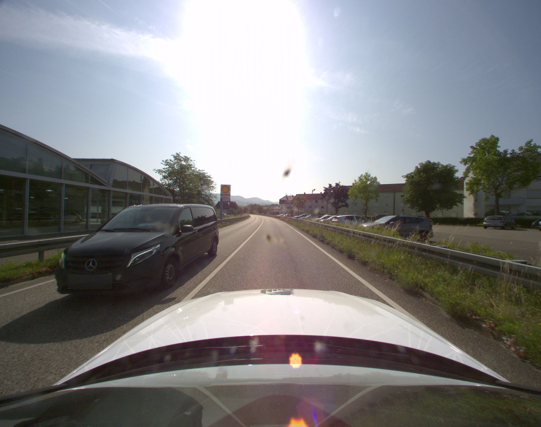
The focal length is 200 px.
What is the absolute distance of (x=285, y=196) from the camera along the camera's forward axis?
66094 millimetres

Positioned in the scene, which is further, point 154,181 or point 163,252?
point 154,181

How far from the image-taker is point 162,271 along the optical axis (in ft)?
15.3

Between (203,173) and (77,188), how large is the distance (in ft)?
167

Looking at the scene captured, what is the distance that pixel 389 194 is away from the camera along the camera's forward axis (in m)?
59.3

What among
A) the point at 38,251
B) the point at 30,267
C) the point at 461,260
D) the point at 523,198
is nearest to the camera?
the point at 461,260

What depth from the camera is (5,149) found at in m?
11.9

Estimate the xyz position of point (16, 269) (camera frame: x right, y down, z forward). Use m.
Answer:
(-6.33, 1.38, 4.97)

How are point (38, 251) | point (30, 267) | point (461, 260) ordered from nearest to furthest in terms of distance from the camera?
point (461, 260), point (30, 267), point (38, 251)

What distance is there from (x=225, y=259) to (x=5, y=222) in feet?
128

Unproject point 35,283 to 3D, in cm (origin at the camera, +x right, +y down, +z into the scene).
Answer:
(-559, 164, 474)

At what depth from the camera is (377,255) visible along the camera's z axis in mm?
5584

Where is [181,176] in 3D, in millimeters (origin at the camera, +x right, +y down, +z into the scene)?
(-24243, -9285, 52678)

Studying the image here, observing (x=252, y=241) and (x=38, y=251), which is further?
(x=252, y=241)

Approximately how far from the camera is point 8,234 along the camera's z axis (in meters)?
12.1

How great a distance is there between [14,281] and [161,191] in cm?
2439

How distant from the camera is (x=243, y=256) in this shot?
730cm

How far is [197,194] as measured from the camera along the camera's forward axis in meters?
63.6

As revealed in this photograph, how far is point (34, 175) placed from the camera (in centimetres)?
1327

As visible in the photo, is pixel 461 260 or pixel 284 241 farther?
pixel 284 241

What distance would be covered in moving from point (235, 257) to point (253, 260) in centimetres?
82

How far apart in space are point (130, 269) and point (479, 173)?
117ft

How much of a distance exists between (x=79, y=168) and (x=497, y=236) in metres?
32.0
